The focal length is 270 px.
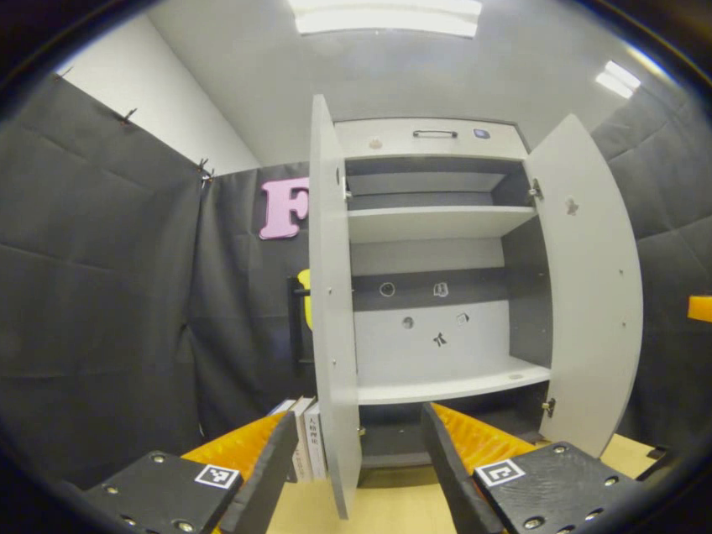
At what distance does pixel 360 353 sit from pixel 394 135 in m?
0.607

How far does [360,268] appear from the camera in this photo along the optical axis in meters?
0.660

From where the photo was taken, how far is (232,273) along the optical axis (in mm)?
1016

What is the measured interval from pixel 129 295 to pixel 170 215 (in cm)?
49.5

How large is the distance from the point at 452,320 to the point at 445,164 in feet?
1.493

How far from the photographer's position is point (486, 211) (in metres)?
0.522

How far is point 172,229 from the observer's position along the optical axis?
3.379 ft

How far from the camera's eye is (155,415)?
2.420 feet

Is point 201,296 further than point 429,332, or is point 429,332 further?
point 201,296

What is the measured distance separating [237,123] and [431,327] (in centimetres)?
259.5

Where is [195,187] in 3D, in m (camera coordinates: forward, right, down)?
(1.095, -0.783, -0.452)

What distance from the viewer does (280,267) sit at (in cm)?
102.2

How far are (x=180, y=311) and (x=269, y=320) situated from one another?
1.380ft

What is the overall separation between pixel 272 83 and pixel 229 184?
1382 mm

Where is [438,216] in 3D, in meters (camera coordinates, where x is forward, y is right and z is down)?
(0.544, 0.175, -0.124)

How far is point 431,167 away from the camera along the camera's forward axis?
2.039 ft

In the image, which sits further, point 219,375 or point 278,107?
point 278,107

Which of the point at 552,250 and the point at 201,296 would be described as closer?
the point at 552,250

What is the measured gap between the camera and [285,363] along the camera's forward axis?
0.923 m

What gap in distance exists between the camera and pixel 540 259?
538 mm

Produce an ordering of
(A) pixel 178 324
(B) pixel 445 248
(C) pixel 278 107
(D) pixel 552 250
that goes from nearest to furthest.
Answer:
1. (D) pixel 552 250
2. (B) pixel 445 248
3. (A) pixel 178 324
4. (C) pixel 278 107

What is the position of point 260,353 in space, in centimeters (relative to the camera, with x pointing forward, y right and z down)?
(93.3, -36.6, 37.1)

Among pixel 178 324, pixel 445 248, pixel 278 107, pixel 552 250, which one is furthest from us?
pixel 278 107
